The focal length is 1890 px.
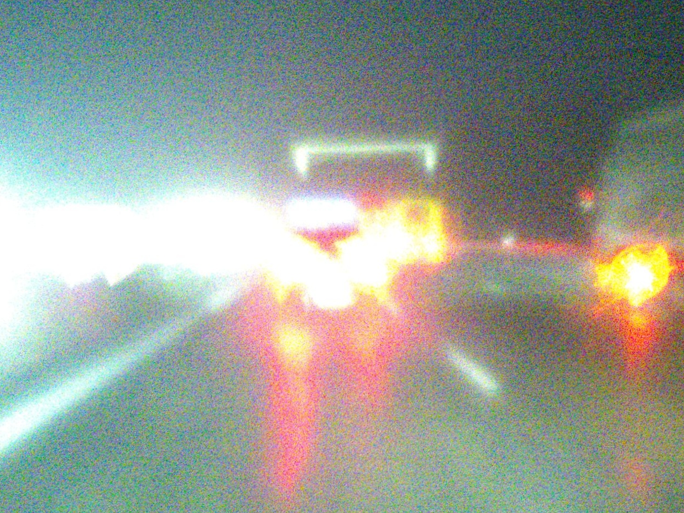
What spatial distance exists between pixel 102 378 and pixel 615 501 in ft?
29.4

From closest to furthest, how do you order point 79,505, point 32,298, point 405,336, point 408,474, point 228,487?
point 79,505
point 228,487
point 408,474
point 32,298
point 405,336

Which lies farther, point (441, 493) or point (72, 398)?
point (72, 398)

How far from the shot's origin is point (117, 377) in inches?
771

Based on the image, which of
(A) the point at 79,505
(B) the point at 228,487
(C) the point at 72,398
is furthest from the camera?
(C) the point at 72,398

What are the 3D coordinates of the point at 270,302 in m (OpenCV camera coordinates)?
(-1.17, 0.74, 30.91)

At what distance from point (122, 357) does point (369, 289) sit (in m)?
9.47

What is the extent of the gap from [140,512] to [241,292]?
20542mm

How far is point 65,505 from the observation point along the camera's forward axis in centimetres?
1031

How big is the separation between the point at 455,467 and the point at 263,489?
62.8 inches

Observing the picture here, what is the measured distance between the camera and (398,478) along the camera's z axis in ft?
37.9

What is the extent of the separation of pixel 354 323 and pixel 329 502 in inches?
794

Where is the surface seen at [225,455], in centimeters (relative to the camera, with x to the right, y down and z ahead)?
(-78, 133, 1269)

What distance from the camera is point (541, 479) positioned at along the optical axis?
11452mm

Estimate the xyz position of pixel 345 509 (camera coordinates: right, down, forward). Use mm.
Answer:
(20, 1368, 10308)

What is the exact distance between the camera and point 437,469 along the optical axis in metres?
12.2

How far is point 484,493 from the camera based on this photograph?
11021 millimetres

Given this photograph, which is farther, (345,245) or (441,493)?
(345,245)

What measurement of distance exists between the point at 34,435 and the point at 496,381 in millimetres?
6699

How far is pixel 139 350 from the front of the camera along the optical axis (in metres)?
23.4

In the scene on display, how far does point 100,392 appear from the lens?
1765cm

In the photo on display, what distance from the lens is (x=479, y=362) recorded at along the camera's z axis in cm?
2211
